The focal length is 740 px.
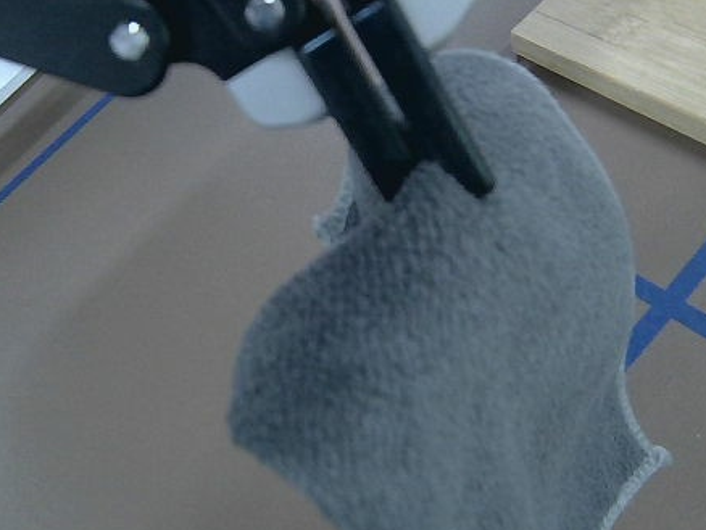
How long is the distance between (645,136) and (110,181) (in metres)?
0.334

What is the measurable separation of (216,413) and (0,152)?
0.305 m

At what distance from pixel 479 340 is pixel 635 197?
0.282 metres

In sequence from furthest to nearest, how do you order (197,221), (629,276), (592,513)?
(197,221)
(592,513)
(629,276)

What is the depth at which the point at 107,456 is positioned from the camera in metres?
0.392

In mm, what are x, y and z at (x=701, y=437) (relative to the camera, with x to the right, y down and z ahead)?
(144, 71, 309)

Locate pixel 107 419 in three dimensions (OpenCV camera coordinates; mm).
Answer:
(-135, 85, 404)

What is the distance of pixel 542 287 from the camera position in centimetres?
13.2

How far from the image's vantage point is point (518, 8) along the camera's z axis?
1.528 feet

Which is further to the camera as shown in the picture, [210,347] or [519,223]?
[210,347]

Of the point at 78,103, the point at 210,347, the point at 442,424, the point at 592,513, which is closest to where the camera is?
the point at 442,424

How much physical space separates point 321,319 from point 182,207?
37.0 cm

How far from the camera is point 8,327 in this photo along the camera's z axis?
0.462 metres

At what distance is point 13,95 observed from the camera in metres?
0.588

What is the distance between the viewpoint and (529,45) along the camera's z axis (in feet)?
1.413

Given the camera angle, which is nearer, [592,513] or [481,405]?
[481,405]

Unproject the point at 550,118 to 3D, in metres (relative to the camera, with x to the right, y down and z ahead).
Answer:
(0.037, -0.027, 0.141)

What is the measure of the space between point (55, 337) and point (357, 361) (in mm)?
379

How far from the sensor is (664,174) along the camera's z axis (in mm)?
377

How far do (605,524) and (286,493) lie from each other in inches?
7.45

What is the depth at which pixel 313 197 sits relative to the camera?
17.30 inches

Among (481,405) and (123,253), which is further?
(123,253)

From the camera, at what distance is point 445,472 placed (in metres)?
0.120
